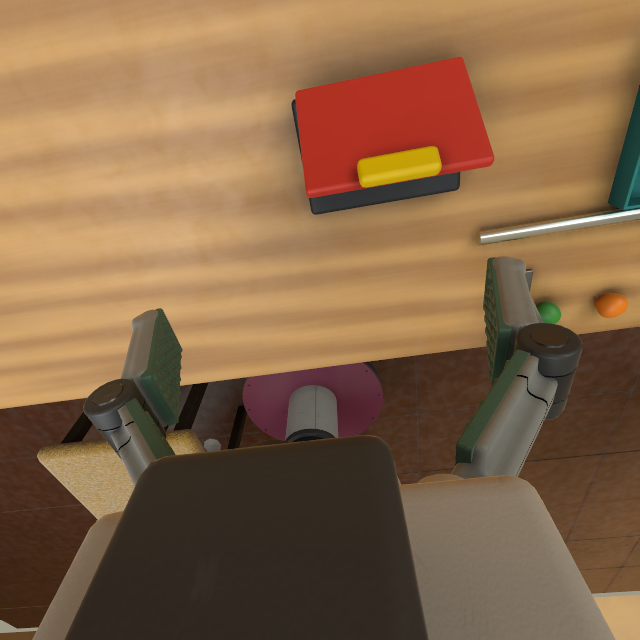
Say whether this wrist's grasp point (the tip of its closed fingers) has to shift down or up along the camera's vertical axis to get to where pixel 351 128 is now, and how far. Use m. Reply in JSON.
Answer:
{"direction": "up", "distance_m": 0.123}

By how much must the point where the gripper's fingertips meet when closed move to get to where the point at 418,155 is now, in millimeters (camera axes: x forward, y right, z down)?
(56, 59, -94)

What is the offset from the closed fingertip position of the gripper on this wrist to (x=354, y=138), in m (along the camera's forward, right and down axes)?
(0.079, 0.022, -0.115)

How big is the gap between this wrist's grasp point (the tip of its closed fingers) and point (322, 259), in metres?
0.217

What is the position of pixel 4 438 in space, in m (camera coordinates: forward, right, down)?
(1.714, -1.521, 0.571)

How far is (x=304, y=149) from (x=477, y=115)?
11.4cm

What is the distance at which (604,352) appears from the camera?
140.5 centimetres

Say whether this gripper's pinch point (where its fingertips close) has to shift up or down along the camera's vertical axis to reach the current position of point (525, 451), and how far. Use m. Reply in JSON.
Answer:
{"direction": "down", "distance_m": 0.036}

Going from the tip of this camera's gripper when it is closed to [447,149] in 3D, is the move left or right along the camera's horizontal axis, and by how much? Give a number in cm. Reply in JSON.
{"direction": "right", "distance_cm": 8.0}

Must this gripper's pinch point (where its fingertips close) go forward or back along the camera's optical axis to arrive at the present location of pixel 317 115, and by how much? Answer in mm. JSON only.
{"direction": "forward", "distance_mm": 89}

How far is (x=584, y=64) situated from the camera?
276 millimetres

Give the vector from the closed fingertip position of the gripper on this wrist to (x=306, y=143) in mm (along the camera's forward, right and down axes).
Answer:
(83, -10, -114)

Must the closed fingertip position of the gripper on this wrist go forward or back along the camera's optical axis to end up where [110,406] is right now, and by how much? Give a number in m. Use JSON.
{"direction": "back", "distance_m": 0.051}

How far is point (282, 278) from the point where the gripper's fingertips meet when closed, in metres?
0.229

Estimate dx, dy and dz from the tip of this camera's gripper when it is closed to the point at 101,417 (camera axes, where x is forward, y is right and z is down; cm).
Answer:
(-5.2, -6.6, 3.5)

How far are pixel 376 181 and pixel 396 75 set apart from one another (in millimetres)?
93

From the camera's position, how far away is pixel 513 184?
32.6 cm

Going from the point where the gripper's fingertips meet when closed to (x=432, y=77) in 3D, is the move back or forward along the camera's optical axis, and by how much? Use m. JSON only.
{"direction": "forward", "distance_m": 0.085}

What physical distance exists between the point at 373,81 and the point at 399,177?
0.088 m

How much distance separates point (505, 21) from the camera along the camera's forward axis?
0.860ft
